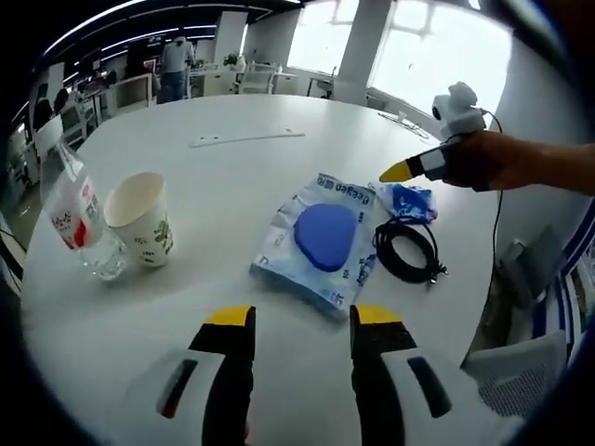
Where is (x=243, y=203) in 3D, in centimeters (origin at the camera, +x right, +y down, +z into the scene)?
(-8.1, -2.3, 25.5)

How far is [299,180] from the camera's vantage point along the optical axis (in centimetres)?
32.2

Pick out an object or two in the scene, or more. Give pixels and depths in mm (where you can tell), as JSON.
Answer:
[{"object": "water bottle", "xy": [70, 218]}, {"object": "blue tissue pack", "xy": [406, 199], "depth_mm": 333}, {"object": "paper cup", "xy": [139, 218], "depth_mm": 112}, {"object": "round white table", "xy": [232, 177], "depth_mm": 294}, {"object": "grey chair", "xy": [516, 381]}, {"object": "long white strip", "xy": [246, 138], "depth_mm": 405}]

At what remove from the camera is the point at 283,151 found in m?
0.386

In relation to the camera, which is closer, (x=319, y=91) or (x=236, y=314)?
(x=236, y=314)

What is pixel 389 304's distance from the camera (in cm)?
19.1

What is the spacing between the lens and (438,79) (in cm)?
148.1

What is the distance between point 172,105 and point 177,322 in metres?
0.852

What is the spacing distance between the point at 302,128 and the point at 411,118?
7.536 feet

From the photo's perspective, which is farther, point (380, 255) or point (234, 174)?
point (234, 174)

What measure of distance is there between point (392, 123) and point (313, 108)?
628 mm

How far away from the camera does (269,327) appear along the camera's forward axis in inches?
6.02

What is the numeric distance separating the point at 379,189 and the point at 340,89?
1302mm

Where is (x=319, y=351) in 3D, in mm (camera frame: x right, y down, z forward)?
(14, 114, 144)

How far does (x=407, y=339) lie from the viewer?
7.1 cm

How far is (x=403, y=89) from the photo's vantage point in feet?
6.347

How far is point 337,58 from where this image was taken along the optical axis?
255.3cm

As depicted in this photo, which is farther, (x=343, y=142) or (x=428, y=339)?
(x=343, y=142)
